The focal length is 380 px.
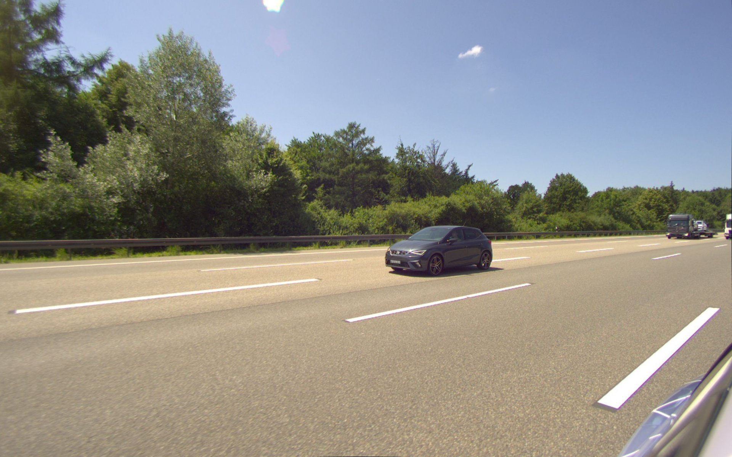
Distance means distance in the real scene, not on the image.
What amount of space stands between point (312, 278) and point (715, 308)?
27.8ft

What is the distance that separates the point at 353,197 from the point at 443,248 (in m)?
42.8

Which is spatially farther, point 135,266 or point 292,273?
point 135,266

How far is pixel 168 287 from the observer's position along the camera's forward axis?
859 cm

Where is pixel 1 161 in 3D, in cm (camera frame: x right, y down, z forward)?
(-2373, -399, 2500)

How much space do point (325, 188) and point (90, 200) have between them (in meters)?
40.1

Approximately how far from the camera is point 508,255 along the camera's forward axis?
58.9ft

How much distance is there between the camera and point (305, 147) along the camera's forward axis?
59.6 meters

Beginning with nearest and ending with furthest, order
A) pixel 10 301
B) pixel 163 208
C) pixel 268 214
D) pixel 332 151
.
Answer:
pixel 10 301, pixel 163 208, pixel 268 214, pixel 332 151

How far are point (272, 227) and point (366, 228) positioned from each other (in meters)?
8.09

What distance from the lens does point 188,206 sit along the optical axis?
22703 millimetres

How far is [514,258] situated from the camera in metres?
16.8

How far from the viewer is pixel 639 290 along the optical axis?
887 centimetres

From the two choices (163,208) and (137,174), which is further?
(163,208)

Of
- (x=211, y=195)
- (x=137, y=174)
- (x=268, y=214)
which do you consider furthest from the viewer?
(x=268, y=214)

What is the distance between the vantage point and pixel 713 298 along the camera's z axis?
7.87m

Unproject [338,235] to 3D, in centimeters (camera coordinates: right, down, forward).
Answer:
(-168, 78, 2806)

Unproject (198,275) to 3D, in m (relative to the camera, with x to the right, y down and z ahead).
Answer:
(-4.54, 1.39, 10.59)

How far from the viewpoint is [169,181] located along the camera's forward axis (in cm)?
2188

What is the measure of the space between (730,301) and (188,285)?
11.6 metres

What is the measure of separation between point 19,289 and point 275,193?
18.9 meters

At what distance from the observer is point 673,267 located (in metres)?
13.5

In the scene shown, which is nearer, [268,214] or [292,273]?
[292,273]
